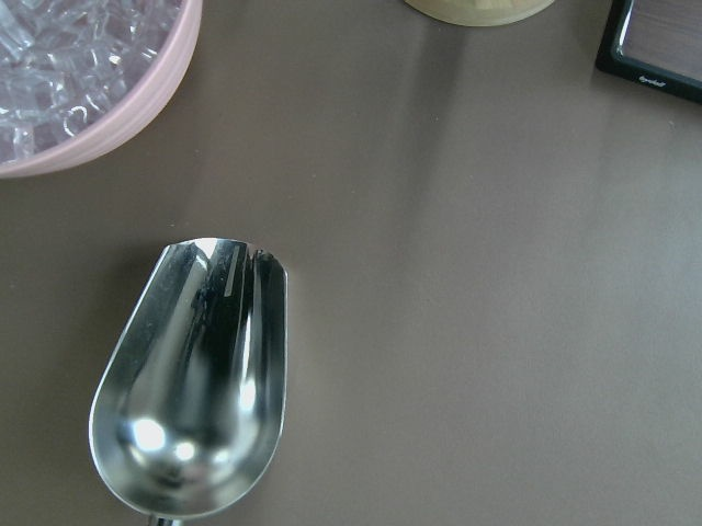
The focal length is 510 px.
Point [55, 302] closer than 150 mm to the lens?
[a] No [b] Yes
[a] No
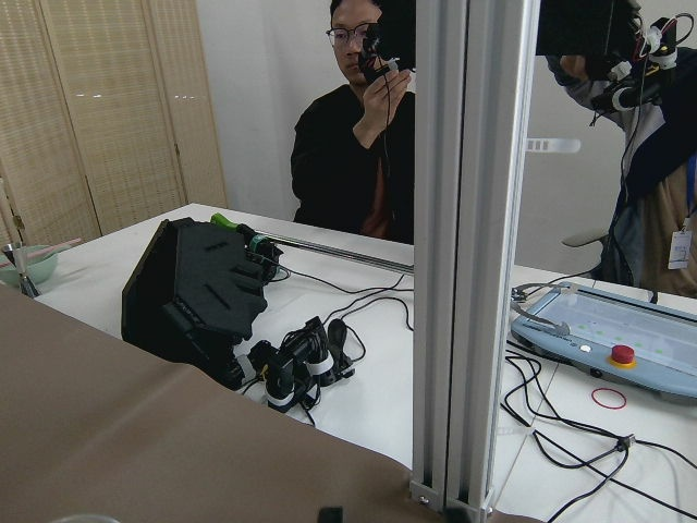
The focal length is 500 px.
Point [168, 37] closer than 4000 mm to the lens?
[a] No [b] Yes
[b] Yes
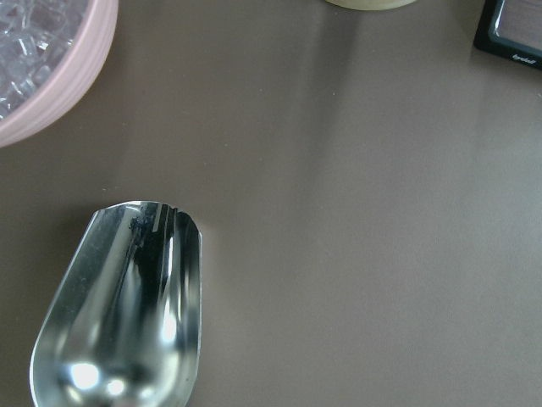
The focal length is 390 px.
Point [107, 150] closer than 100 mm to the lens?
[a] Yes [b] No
[b] No
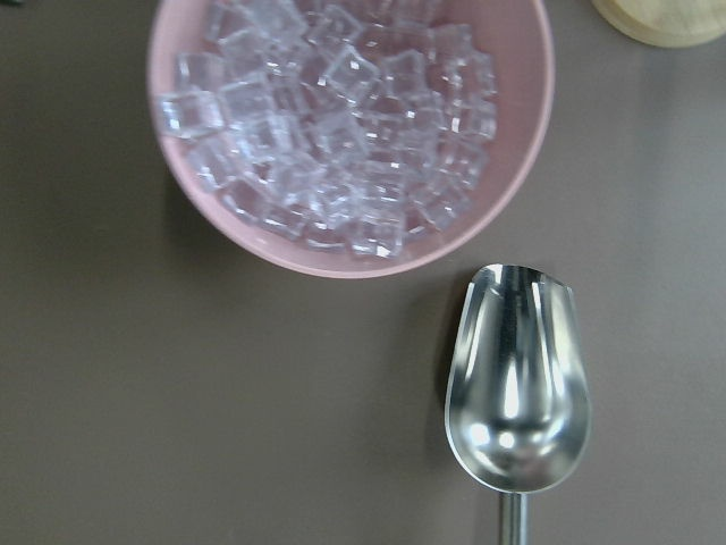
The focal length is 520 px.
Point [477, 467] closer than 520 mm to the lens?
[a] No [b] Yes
[b] Yes
